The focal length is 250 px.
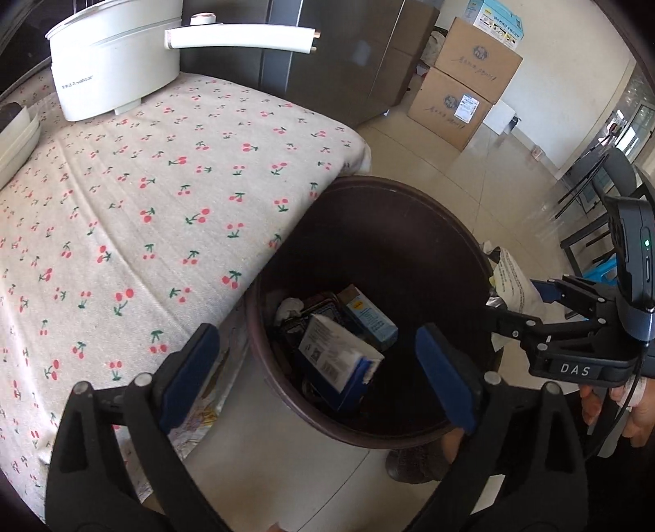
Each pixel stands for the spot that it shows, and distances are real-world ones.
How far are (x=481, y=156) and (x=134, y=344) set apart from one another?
146.4 cm

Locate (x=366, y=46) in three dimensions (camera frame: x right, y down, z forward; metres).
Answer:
(0.121, -0.514, 0.446)

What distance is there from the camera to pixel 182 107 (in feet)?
0.789

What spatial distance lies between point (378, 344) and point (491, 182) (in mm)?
1017

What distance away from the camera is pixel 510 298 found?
143 millimetres

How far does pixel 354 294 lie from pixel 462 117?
101.0 cm

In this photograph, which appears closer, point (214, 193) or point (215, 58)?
point (214, 193)

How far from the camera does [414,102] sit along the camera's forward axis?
94.9cm

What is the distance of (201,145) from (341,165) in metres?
0.132

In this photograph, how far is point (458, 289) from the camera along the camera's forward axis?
0.276 metres

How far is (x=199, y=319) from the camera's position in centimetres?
12.5

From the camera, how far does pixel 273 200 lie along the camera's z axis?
177mm

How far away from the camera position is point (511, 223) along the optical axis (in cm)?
80.0

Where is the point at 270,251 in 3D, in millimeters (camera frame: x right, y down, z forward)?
(-30, -4, 162)

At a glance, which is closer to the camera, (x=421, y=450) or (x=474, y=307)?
(x=474, y=307)

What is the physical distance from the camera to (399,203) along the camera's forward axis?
0.906ft

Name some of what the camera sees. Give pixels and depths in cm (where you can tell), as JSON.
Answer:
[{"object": "white electric pot", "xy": [115, 61]}, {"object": "dark brown round trash bin", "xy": [409, 205], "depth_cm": 27.4}, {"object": "cherry-print cloth", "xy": [143, 213], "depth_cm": 15.0}, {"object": "blue snack box", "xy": [340, 364]}]
